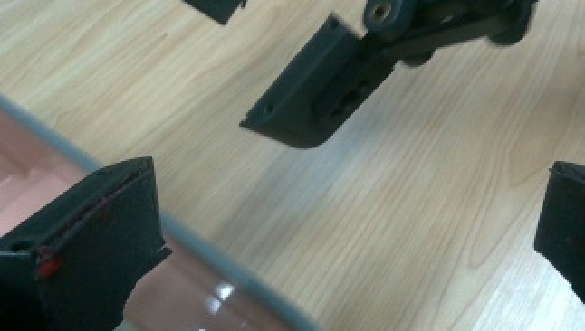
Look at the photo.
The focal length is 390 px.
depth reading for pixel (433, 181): 9.1 in.
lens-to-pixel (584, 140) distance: 9.2 in.
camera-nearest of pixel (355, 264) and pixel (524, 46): Pixel (355, 264).
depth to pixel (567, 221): 3.2 in.
